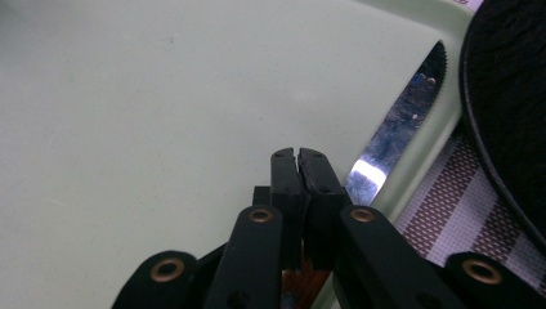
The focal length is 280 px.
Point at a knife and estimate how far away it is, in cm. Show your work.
Position in the image: (376, 162)
Edges: (386, 115), (415, 133)
Size in the image = √((415 - 386)² + (133 - 115)²) = 34 px
True size ≈ 1.5 cm
Distance from the camera = focal length × true size / size in the image = 280 × 1.5 / 34 = 12.4 cm
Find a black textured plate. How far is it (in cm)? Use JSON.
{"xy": [502, 56], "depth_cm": 11.6}
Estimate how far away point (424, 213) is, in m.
0.115
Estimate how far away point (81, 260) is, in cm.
13.1
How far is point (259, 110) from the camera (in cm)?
14.7
